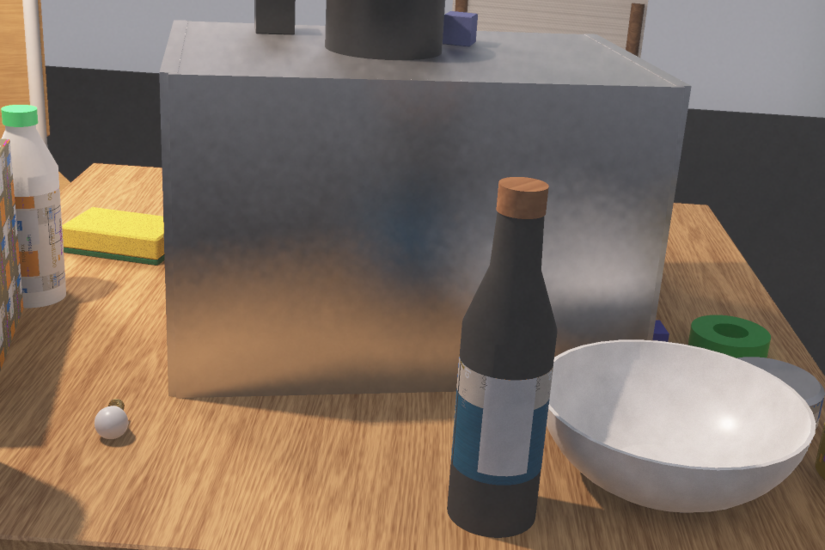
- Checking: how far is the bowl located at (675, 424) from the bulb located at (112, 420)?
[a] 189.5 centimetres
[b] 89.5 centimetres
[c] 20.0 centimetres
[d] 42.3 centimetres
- d
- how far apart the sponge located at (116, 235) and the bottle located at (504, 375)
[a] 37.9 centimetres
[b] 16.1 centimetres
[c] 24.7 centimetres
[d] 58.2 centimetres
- d
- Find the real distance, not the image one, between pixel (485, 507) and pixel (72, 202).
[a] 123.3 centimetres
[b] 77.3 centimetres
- b
